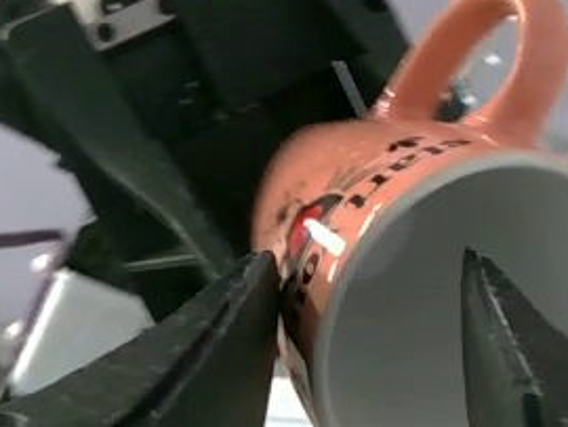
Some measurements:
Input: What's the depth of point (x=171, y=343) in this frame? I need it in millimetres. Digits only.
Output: 103
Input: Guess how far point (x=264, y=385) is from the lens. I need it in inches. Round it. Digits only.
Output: 5
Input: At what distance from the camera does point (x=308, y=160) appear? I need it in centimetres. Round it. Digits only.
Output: 18
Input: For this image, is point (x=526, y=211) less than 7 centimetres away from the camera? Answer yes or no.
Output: no
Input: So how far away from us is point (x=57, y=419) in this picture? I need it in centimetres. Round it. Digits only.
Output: 8
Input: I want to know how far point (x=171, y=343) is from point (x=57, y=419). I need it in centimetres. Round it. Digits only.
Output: 2
